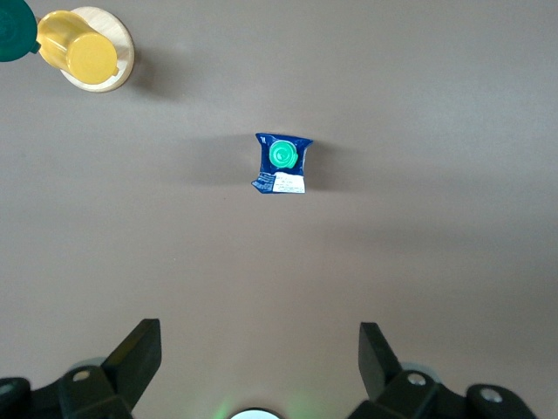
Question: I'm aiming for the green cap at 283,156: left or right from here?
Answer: Right

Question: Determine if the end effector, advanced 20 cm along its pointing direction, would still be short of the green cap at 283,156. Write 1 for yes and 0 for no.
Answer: 1

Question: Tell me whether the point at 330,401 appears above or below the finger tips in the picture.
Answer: Below

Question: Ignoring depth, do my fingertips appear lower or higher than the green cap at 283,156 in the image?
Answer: Lower

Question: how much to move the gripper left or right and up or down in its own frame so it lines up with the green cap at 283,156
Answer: Right: 1.2 cm, then up: 10.8 cm

